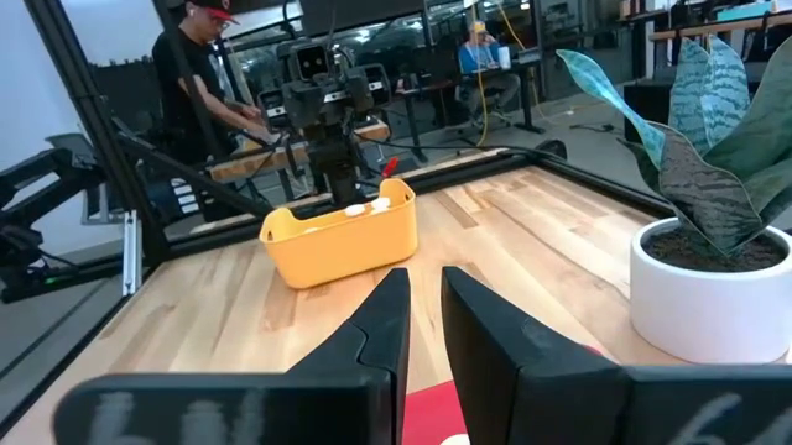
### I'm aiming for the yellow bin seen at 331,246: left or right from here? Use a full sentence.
From the hand's current position, the yellow bin seen at 331,246 is to the left.

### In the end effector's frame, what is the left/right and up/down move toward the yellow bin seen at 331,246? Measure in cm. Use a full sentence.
To center the yellow bin seen at 331,246 on the tool axis, the gripper moves 8.8cm to the left and 14.6cm down.

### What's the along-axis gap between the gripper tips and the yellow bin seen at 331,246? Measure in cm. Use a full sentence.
Counting only the direction the gripper points, the yellow bin seen at 331,246 is ahead of the jaw tips by 34.9cm.

